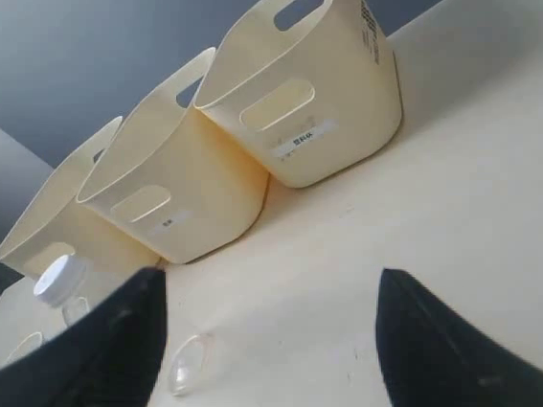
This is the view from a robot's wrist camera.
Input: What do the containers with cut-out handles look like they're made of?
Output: Flexible plastic
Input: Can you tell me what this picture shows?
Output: A tilted view of a pale tabletop with three cream bins in a row, a clear bottle with a white cap lying near the left edge, and two dark gripper fingers in the foreground.
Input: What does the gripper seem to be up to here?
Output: It seems to be reaching toward clear items on the table, perhaps to sort them into the containers.
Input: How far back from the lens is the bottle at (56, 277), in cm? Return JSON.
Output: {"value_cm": 36}
